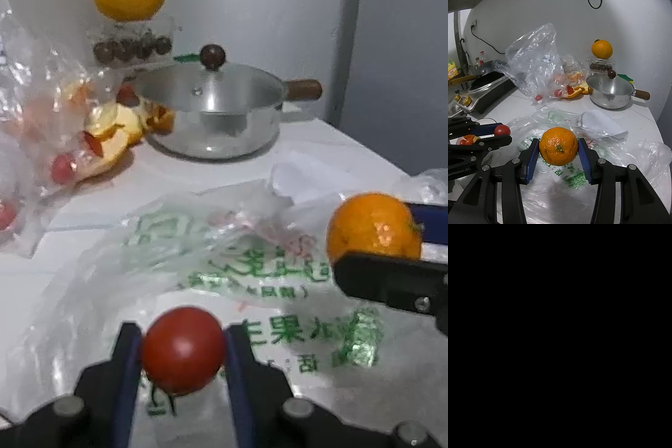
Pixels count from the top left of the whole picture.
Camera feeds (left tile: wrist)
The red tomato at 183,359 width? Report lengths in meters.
approx. 0.028 m
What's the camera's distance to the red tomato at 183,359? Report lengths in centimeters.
approx. 10.7 cm
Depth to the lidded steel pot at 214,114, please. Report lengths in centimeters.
approx. 34.2 cm
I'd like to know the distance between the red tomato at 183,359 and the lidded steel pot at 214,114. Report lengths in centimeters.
approx. 28.2 cm
